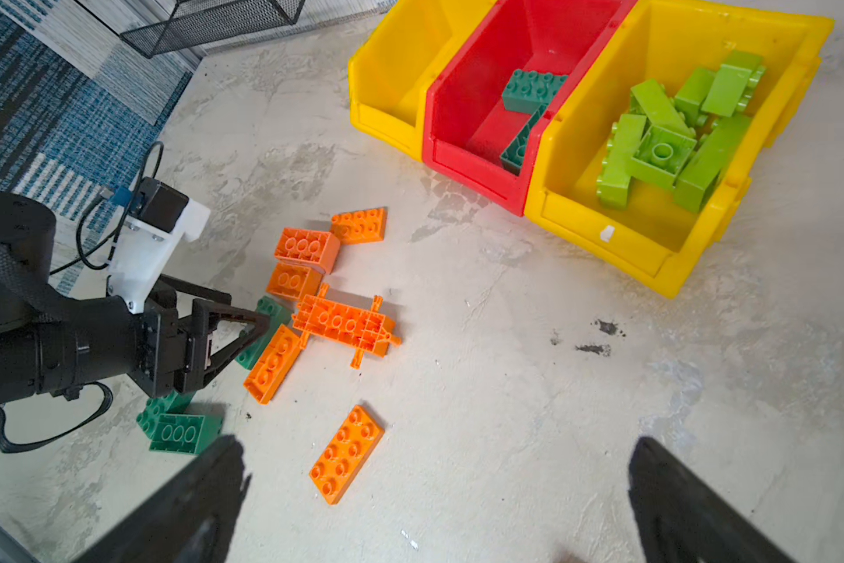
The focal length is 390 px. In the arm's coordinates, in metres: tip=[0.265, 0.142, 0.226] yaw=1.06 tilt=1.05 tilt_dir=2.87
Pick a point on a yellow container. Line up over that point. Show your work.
Yellow container: pixel (673, 35)
Spot straight below the gripper: (553, 484)
Offset right in the picture ≈ 0.144 m
Offset up in the picture ≈ 0.278 m
Picture right, in the arm's axes = (cos(yaw), sin(yaw)) = (cos(1.06), sin(1.06)) = (0.489, 0.872)
Picture up, in the arm's axes = (-sin(yaw), cos(yaw)) = (-0.872, 0.489)
Move = offset right × picture right + offset up × picture up = 0.144 × (0.489, 0.872) + 0.278 × (-0.872, 0.489) = (-0.172, 0.262) m
Goal = tip + move = (0.265, 0.142) + (-0.172, 0.262) = (0.093, 0.404) m
Distance to move = √((-0.172)² + 0.262²) = 0.313 m
Lined up before the move (within 0.02 m)? 0.313 ≥ 0.02, so no
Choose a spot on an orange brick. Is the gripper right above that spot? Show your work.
Orange brick: pixel (358, 434)
Spot straight below the gripper: (553, 484)
Offset right in the picture ≈ -0.147 m
Offset up in the picture ≈ 0.036 m
Picture right, in the arm's axes = (cos(yaw), sin(yaw)) = (cos(1.06), sin(1.06)) = (0.489, 0.872)
Picture up, in the arm's axes = (-sin(yaw), cos(yaw)) = (-0.872, 0.489)
Move = offset right × picture right + offset up × picture up = -0.147 × (0.489, 0.872) + 0.036 × (-0.872, 0.489) = (-0.103, -0.111) m
Goal = tip + move = (0.265, 0.142) + (-0.103, -0.111) = (0.162, 0.031) m
Distance to move = √((-0.103)² + (-0.111)²) = 0.151 m
Lined up (within 0.02 m)? 0.151 ≥ 0.02, so no
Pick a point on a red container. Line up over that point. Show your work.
Red container: pixel (549, 25)
Spot straight below the gripper: (553, 484)
Offset right in the picture ≈ 0.061 m
Offset up in the picture ≈ 0.357 m
Picture right, in the arm's axes = (cos(yaw), sin(yaw)) = (cos(1.06), sin(1.06)) = (0.489, 0.872)
Picture up, in the arm's axes = (-sin(yaw), cos(yaw)) = (-0.872, 0.489)
Move = offset right × picture right + offset up × picture up = 0.061 × (0.489, 0.872) + 0.357 × (-0.872, 0.489) = (-0.281, 0.228) m
Goal = tip + move = (0.265, 0.142) + (-0.281, 0.228) = (-0.016, 0.370) m
Distance to move = √((-0.281)² + 0.228²) = 0.362 m
Lined up before the move (within 0.02 m)? 0.362 ≥ 0.02, so no
